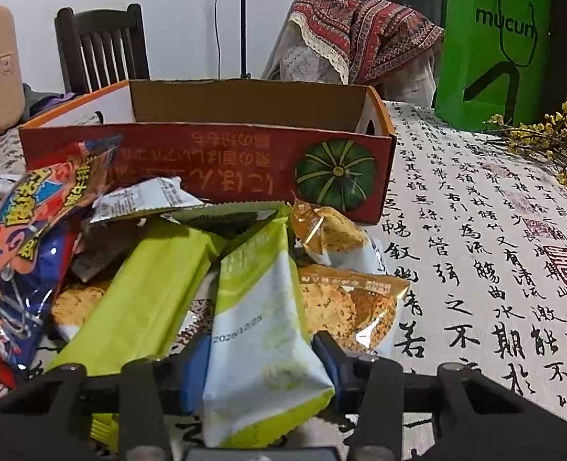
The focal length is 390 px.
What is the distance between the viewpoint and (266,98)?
474mm

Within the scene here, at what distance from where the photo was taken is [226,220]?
0.223 metres

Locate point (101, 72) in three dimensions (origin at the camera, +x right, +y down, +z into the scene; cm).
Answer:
(-52.5, -47.1, 99.1)

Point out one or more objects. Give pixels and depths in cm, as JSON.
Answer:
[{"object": "green-and-white snack packet", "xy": [261, 317], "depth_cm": 13.6}, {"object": "calligraphy-print tablecloth", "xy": [497, 238], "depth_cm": 29.0}, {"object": "dark wooden chair", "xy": [104, 44], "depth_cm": 98.2}, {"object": "open orange cardboard box", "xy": [209, 165], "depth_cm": 28.9}, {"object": "green paper shopping bag", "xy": [497, 55], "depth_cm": 51.8}, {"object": "lime-green packet", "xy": [146, 301], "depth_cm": 16.9}]

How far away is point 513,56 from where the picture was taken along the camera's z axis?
0.516 meters

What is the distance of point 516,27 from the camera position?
1.603 feet

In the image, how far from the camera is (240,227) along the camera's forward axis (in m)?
0.229

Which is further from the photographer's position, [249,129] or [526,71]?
[526,71]

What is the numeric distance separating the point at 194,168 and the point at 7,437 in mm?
258

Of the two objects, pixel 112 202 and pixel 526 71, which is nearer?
pixel 112 202

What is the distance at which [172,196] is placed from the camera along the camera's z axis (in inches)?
8.56

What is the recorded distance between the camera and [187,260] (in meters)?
0.201

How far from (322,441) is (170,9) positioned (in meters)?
1.710

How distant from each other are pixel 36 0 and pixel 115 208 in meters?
0.901

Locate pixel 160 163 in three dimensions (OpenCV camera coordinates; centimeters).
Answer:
(-9.6, -5.3, 29.3)

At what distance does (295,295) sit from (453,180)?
12.26 inches

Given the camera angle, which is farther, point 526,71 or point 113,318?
point 526,71

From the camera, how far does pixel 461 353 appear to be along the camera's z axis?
0.186 metres
